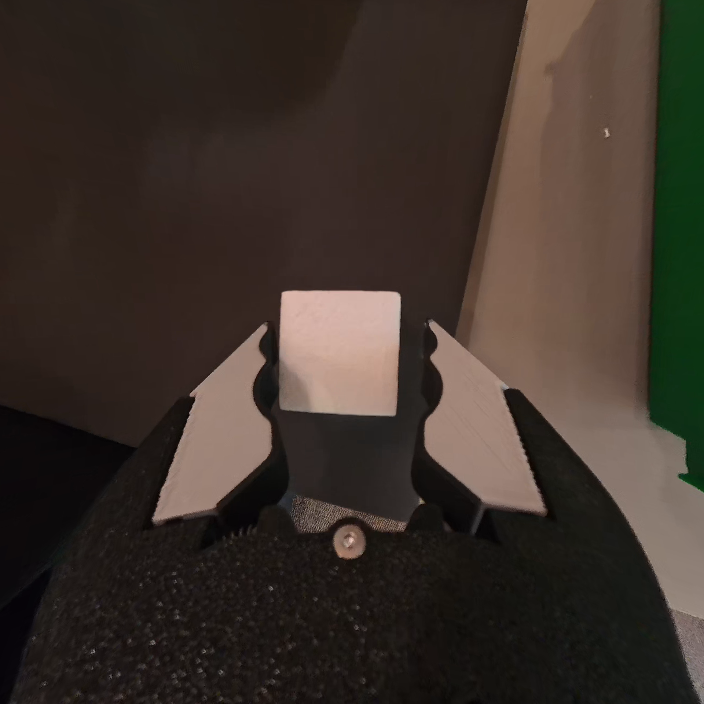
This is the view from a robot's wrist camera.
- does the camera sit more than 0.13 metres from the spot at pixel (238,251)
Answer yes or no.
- Yes.
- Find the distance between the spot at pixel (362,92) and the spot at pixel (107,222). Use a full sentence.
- The estimated distance from the spot at pixel (107,222) to the spot at pixel (362,92) is 0.175 metres.
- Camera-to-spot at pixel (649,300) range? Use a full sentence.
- From the viewpoint of this photo, the spot at pixel (649,300) is 0.165 metres away.
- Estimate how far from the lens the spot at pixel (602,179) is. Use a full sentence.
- The distance between the lens and the spot at pixel (602,179) is 0.162 metres.
